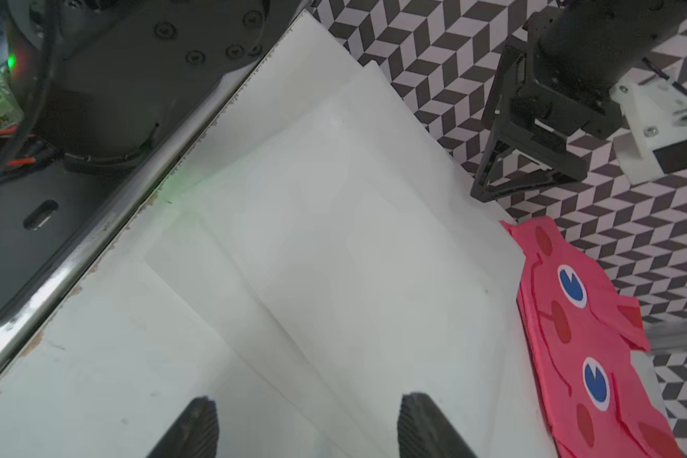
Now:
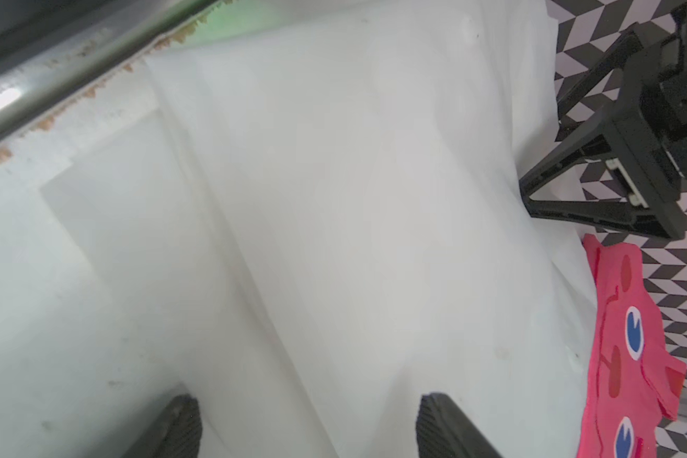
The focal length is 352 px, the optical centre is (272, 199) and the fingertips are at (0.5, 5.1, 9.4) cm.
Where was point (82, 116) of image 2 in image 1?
[131, 237]
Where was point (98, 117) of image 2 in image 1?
[143, 232]
